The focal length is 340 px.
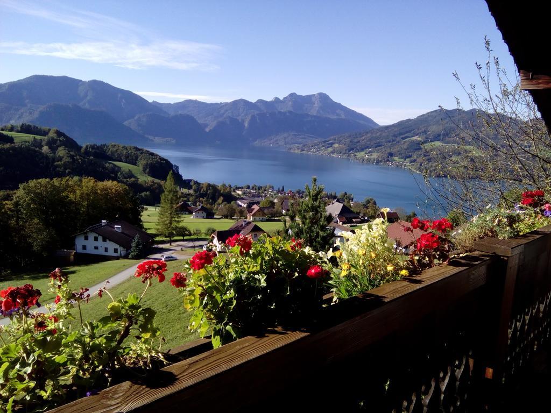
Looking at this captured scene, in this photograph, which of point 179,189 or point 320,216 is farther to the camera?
point 179,189

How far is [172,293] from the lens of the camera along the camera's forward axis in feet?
39.1

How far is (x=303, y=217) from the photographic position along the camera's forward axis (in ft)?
44.2

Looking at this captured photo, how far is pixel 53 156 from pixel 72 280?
181ft

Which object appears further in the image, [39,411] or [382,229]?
[382,229]

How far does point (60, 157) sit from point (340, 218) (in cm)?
5341

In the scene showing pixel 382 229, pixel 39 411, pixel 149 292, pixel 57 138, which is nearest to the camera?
pixel 39 411

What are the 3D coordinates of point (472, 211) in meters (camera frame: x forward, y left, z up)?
(5.19, -2.97, -0.08)

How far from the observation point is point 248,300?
1.18 metres

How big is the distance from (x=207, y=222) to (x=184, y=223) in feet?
13.0

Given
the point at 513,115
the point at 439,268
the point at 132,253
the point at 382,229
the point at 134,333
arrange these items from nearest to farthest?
the point at 134,333
the point at 439,268
the point at 382,229
the point at 513,115
the point at 132,253

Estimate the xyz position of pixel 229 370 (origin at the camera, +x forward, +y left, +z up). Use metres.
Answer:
(0.74, 0.10, -0.35)

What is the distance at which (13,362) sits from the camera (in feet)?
2.74

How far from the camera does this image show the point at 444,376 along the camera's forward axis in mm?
1597

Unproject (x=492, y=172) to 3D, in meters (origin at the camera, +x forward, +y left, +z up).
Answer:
(4.39, -2.77, 0.43)

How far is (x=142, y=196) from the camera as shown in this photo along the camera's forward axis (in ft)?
215

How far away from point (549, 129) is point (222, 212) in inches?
2442

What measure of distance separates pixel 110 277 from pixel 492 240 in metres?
20.7

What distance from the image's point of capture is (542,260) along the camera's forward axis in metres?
2.45

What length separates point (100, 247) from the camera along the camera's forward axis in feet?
100

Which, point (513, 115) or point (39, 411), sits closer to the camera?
point (39, 411)

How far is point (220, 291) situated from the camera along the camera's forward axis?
3.93 ft

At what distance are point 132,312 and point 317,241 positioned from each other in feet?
39.0
